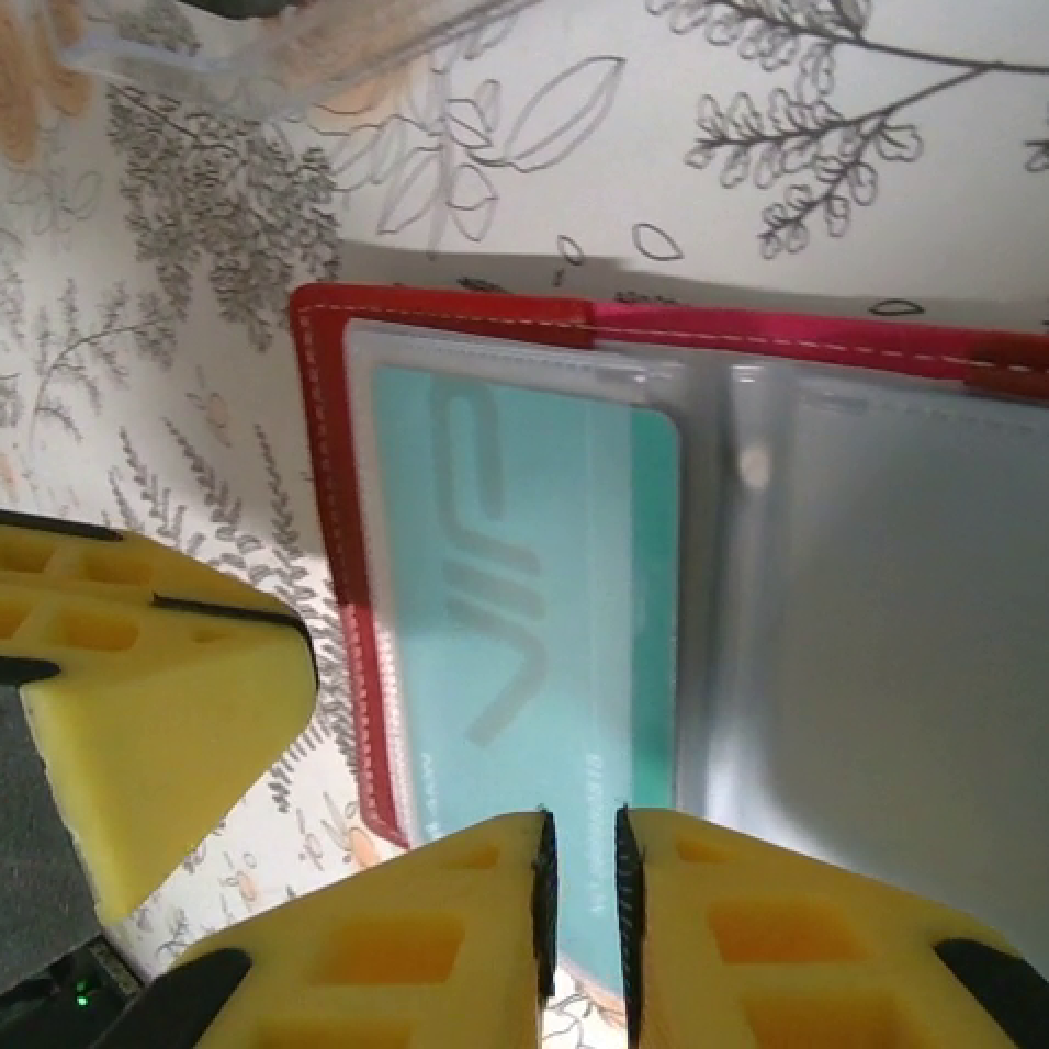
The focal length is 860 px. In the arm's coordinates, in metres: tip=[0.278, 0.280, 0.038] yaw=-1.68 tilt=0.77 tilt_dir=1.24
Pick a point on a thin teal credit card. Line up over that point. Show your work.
Thin teal credit card: at (529, 615)
Going straight down, the gripper lands at: (678, 783)
Offset right in the picture ≈ -0.023 m
Offset up in the picture ≈ 0.017 m
Picture right, in the arm's axes = (cos(yaw), sin(yaw)) = (cos(-1.68), sin(-1.68)) = (-0.109, -0.994)
Picture up, in the arm's axes = (-sin(yaw), cos(yaw)) = (0.994, -0.109)
Move = offset right · picture right + offset up · picture up = -0.023 · (-0.109, -0.994) + 0.017 · (0.994, -0.109) = (0.019, 0.021) m
New position = tip + move = (0.278, 0.280) + (0.019, 0.021) = (0.297, 0.301) m
Distance to move = √(0.019² + 0.021²) = 0.028 m
Lined up before moving (within 0.02 m)? 0.028 ≥ 0.02, so no
